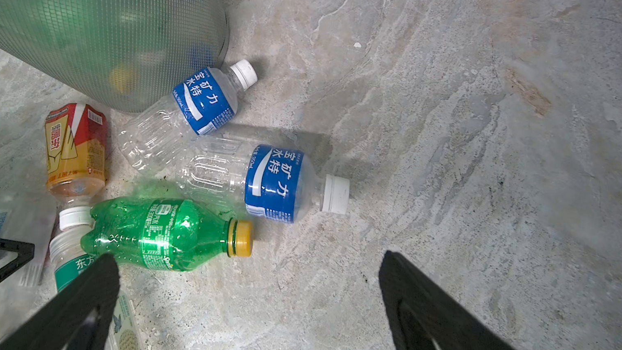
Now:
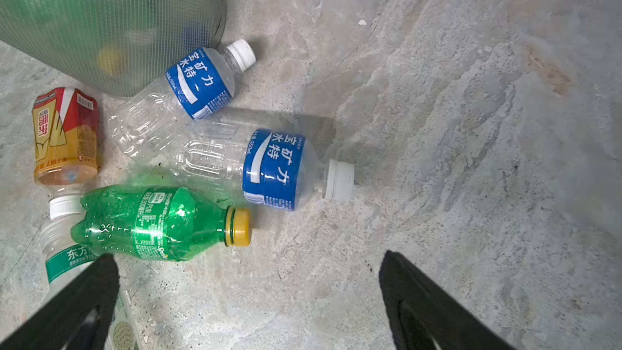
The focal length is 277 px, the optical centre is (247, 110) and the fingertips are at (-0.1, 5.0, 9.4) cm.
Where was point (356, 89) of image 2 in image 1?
[352, 107]
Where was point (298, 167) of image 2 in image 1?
[297, 182]
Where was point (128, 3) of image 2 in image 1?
[140, 28]
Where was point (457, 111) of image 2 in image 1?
[446, 130]
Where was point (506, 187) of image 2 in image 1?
[492, 202]
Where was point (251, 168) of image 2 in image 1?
[253, 182]
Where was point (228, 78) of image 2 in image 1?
[231, 96]
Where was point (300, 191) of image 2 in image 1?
[298, 204]
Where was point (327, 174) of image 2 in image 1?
[324, 188]
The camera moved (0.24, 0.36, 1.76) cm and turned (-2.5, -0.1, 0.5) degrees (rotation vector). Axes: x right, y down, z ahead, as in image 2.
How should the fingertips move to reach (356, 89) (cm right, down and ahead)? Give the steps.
Match in image 1: (352, 107)
Lens distortion: small
With the camera's turn undone = (352, 107) rotated by (2.5, 0.1, -0.5) degrees = (353, 94)
Parallax in y = 94 - 89 = 5 px, too small to triangulate
Depth by eye ≈ 29.4 cm
Right of the camera = (x - centre x) · depth / focal length = (356 - 247) · 29.4 / 277 = 11.6 cm
Down from the camera = (y - centre y) · depth / focal length = (89 - 110) · 29.4 / 277 = -2.2 cm
From the fingertips = (right, down, depth) - fingertips = (11.6, -2.2, 29.4) - (-0.1, 5.0, 9.4) = (11.7, -7.2, 20.0) cm
Would the fingertips close on that exact spot? no
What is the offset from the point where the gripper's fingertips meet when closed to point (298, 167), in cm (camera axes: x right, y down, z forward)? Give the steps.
Match in image 1: (297, 182)
Lens distortion: small
With the camera's turn undone = (297, 182) rotated by (2.5, 0.1, -0.5) degrees = (298, 169)
Parallax in y = 169 - 167 = 2 px, too small to triangulate
Depth by eye ≈ 21.8 cm
Right of the camera ≈ 4.0 cm
Down from the camera ≈ 4.2 cm
From the fingertips = (right, down, depth) - fingertips = (4.0, 4.2, 21.8) - (-0.1, 5.0, 9.4) = (4.1, -0.8, 12.4) cm
Would the fingertips close on that exact spot? no
